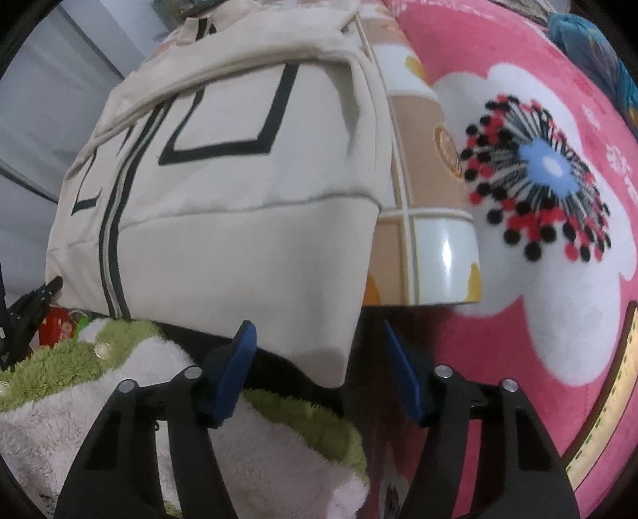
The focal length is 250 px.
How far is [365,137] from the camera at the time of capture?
133 mm

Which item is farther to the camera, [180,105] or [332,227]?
[180,105]

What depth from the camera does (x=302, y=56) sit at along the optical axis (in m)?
0.18

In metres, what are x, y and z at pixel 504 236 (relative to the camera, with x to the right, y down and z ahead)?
(0.118, -0.018, 0.119)

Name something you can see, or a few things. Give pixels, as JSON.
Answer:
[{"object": "fluffy green-and-white cloth", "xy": [91, 403]}, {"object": "pink blanket", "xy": [538, 280]}]

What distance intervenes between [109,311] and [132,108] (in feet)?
0.91

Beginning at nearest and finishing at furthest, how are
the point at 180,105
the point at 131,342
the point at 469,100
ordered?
1. the point at 469,100
2. the point at 131,342
3. the point at 180,105

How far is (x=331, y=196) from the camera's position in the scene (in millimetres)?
136

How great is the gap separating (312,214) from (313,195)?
0.042 ft

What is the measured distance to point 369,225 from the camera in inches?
4.98

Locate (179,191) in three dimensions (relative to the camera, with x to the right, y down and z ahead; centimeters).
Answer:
(-10.6, -5.7, 16.4)

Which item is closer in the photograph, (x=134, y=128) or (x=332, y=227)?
(x=332, y=227)

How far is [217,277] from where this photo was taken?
14.7 centimetres

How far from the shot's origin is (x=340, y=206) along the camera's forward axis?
132 mm

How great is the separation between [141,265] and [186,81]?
223 millimetres

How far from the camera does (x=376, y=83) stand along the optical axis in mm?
141

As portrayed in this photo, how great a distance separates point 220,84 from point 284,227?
8.04 inches

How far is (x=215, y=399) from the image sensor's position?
0.07 meters
